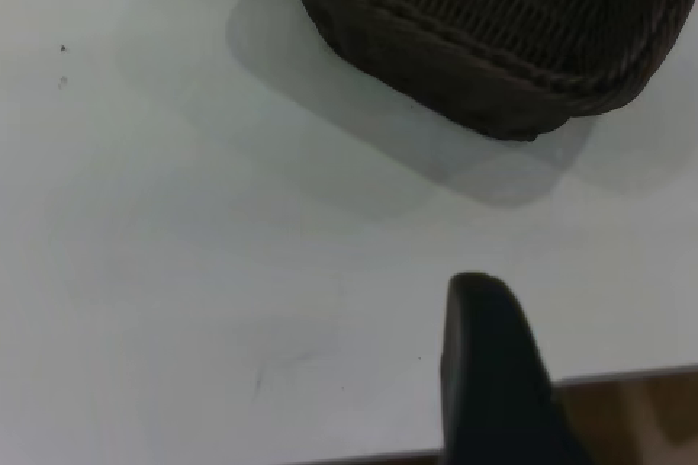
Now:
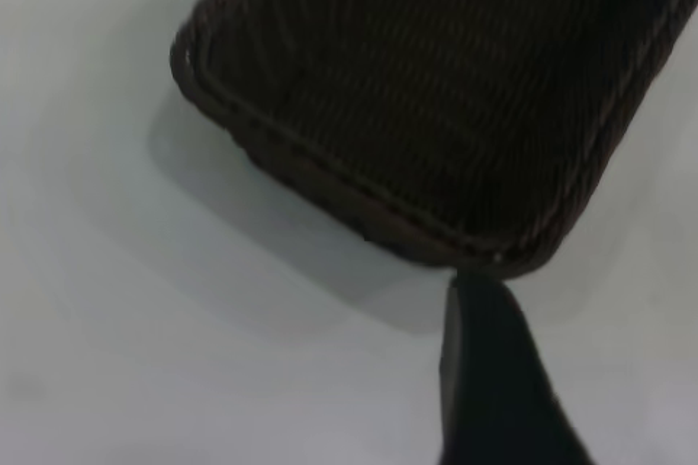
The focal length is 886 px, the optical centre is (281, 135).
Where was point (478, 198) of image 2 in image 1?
[562, 70]
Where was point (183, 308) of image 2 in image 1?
[269, 187]
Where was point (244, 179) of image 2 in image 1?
[322, 66]
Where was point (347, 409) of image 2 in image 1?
[438, 276]
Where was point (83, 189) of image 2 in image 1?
[166, 81]
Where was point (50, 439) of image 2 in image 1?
[147, 309]
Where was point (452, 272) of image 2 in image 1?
[538, 144]
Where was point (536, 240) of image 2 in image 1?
[624, 74]
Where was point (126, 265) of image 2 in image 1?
[212, 149]
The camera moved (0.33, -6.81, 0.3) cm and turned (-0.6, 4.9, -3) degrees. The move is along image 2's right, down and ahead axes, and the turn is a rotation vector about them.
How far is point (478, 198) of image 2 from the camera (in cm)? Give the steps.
Same point in image 1: (562, 70)
Lens distortion: small
With the camera's turn undone = (562, 70) rotated by (0.6, -4.9, 3) degrees = (484, 75)
Disparity in y = 75 − 198 = -123 px
Pixels from centre = 75 − 135 = -60 px
Depth = (focal length × move down − pixels from centre × move ahead) ÷ disparity = (886 × (-6.81) − (-60) × 0.3) ÷ (-123) = (-6033.66 − (-18)) ÷ (-123) = -6015.66 ÷ (-123) = 48.9 cm
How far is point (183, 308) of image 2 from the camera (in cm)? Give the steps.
Same point in image 1: (269, 187)
Lens distortion: small
With the camera's turn undone = (269, 187) rotated by (0.6, -4.9, 3) degrees = (191, 175)
Disparity in y = 175 − 308 = -133 px
Pixels from centre = 175 − 135 = 40 px
Depth = (focal length × move down − pixels from centre × move ahead) ÷ disparity = (886 × (-6.81) − 40 × 0.3) ÷ (-133) = (-6033.66 − 12) ÷ (-133) = -6045.66 ÷ (-133) = 45.5 cm
